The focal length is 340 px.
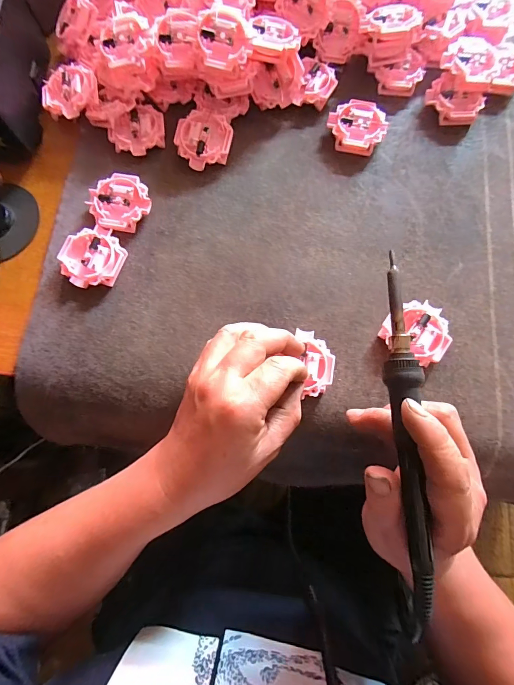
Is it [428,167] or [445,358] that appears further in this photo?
[428,167]

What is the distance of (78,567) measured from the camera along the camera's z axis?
0.240 m

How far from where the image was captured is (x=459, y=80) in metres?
0.327

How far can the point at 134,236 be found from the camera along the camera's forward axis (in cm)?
31.4

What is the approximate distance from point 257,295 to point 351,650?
0.325 m

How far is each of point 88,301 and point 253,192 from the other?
0.179 meters

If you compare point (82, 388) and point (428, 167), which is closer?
point (82, 388)

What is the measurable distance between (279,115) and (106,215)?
199 millimetres

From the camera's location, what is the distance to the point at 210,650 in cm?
25.6

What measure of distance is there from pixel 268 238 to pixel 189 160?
0.106 m

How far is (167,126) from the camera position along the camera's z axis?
1.118ft

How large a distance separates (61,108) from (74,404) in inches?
10.77

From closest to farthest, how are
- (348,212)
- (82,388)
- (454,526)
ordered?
(454,526)
(82,388)
(348,212)

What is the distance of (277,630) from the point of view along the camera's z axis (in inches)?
11.43

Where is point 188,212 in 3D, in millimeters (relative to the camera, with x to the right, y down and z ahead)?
(-64, -122, 322)

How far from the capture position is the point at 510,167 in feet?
1.088

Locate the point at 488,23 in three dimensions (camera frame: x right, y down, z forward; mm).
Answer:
(231, -319, 342)

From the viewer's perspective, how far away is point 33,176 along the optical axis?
342 mm

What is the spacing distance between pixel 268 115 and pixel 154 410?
307mm

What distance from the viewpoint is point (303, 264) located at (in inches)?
12.09

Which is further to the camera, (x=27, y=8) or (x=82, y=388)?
(x=27, y=8)

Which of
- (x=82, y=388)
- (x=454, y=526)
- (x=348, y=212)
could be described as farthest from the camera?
(x=348, y=212)

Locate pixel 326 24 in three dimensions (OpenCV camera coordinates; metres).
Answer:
(0.067, -0.305, 0.328)
